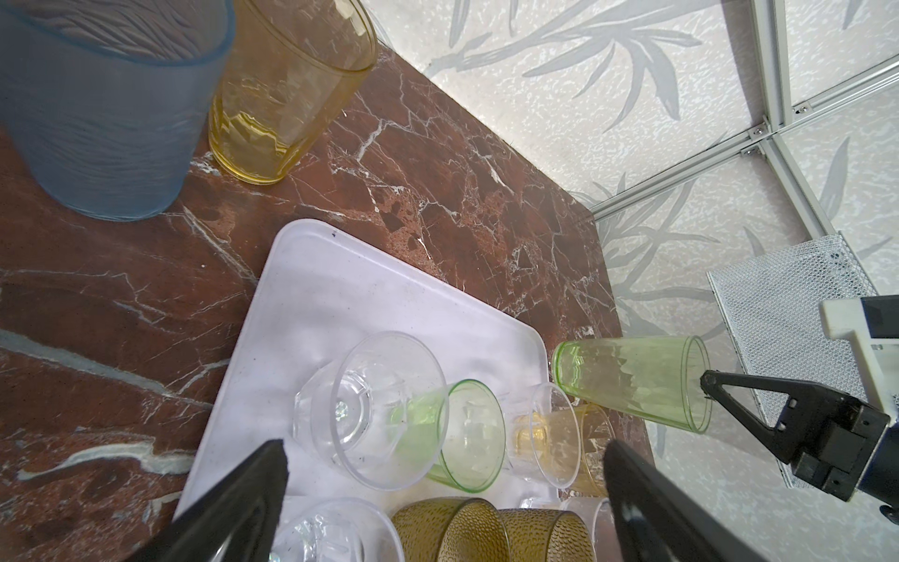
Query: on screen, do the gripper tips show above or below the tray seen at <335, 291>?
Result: below
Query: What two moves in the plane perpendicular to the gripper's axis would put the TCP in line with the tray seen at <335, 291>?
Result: left 99 millimetres, down 48 millimetres
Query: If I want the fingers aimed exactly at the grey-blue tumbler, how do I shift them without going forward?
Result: left 118 millimetres, up 100 millimetres
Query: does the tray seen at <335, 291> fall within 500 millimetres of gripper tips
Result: yes
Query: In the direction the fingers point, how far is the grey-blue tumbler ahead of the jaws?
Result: approximately 68 millimetres
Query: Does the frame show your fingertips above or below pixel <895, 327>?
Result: below
